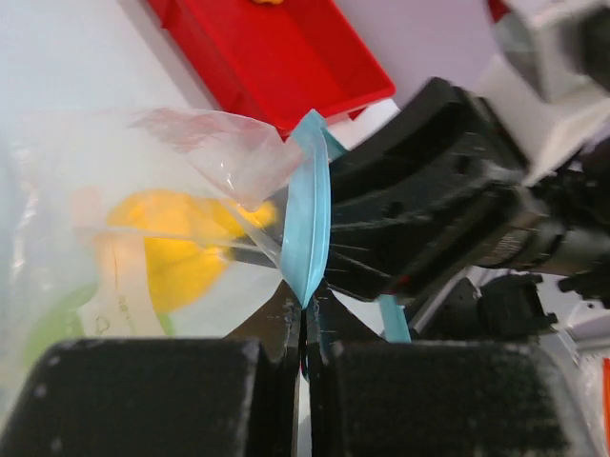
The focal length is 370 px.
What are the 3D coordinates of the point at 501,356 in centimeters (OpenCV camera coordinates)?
(1.8, 1.2, 3.6)

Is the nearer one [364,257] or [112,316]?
[364,257]

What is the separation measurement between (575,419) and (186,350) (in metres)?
0.036

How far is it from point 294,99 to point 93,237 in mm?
372

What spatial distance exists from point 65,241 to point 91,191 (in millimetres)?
48

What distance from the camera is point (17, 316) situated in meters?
0.276

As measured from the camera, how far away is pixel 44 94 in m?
0.366

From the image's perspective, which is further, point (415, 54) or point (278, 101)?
point (415, 54)

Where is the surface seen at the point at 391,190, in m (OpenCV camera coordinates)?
(0.034, -0.015, 0.159)

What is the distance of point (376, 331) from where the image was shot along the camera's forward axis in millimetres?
474

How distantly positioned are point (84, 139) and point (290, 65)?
0.354 meters

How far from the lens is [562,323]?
0.422 m

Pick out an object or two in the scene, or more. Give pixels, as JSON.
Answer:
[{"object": "light-blue zipper", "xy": [310, 210]}]

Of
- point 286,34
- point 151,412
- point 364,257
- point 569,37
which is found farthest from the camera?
point 286,34

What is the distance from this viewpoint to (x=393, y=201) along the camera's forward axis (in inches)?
6.18

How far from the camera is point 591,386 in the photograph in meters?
0.672

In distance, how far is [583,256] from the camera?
199 mm

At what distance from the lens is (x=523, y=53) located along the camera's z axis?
0.446ft
